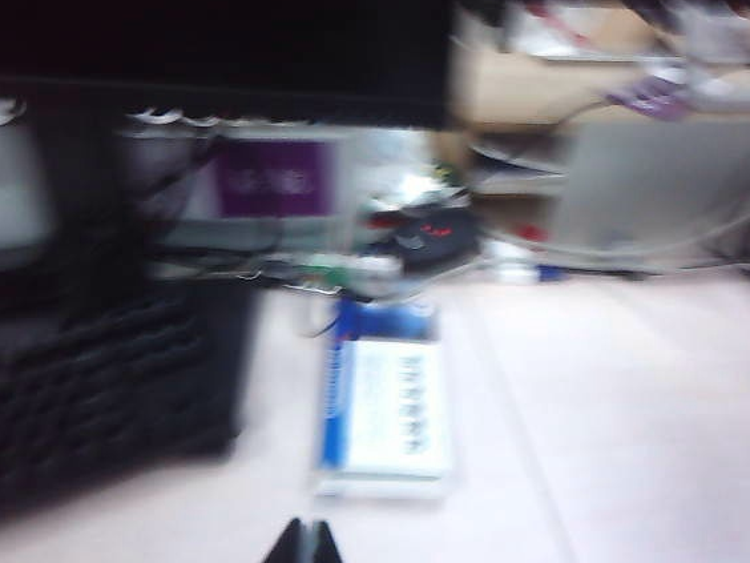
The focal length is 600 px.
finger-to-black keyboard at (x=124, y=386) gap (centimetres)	39.2
